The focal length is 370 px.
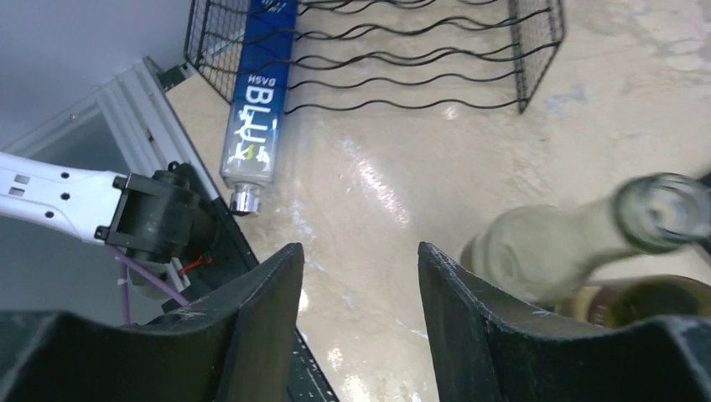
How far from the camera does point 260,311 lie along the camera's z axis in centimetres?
8.4

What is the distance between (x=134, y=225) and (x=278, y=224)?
17.1cm

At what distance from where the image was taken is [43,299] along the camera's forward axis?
1.540 feet

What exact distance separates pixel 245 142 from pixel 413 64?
9.94 inches

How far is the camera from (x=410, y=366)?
0.41 metres

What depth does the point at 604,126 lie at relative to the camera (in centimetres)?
44.7

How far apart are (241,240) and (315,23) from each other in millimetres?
333

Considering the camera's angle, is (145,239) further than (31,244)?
No

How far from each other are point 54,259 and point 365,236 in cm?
41.7

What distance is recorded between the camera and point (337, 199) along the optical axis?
0.46m

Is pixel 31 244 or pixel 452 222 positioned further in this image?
pixel 31 244

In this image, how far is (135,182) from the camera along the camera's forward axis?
32.6 centimetres

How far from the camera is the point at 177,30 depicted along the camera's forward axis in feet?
1.78

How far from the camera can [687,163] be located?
424 millimetres

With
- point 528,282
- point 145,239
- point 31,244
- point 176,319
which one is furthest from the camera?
point 31,244

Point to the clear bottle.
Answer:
(570, 243)

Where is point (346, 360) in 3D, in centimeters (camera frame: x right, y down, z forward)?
(-1.8, 17.7, 41.6)

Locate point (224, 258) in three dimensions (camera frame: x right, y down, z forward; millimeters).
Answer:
(-172, 65, 454)
